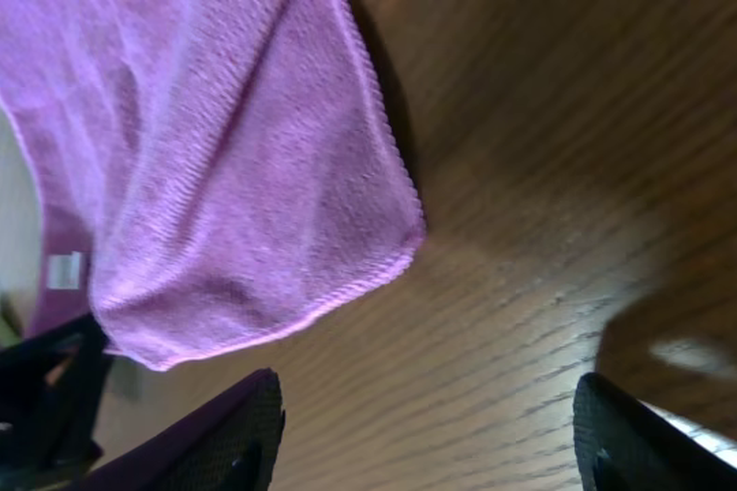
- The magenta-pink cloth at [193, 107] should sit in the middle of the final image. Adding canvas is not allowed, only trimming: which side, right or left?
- Right.
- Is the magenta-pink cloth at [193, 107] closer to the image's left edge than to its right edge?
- Yes.
